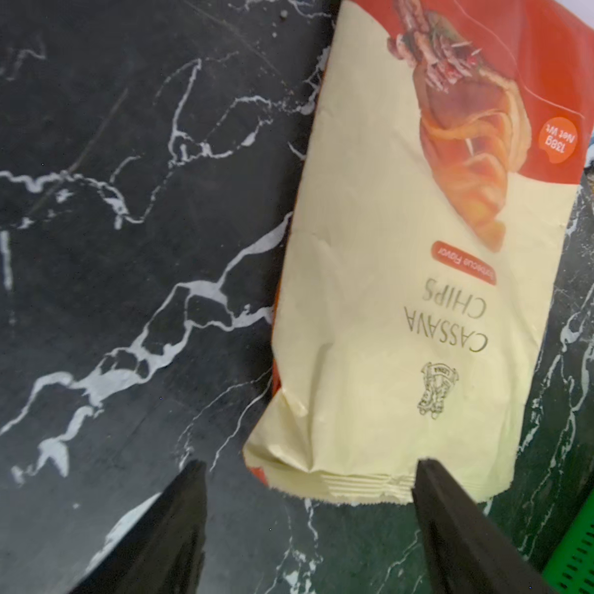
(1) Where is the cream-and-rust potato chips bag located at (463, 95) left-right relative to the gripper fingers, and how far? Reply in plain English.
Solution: From here, 80 mm to the right.
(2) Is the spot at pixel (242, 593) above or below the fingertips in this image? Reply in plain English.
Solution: In the image, the spot at pixel (242, 593) is below the fingertips.
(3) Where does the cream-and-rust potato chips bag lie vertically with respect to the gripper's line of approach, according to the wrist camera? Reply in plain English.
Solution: About 95 mm up.
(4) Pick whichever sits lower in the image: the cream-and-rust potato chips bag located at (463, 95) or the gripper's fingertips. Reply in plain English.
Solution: In the image, the gripper's fingertips appear lower than the cream-and-rust potato chips bag located at (463, 95).
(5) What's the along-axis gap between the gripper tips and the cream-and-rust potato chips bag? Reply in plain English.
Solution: 145 mm or so.
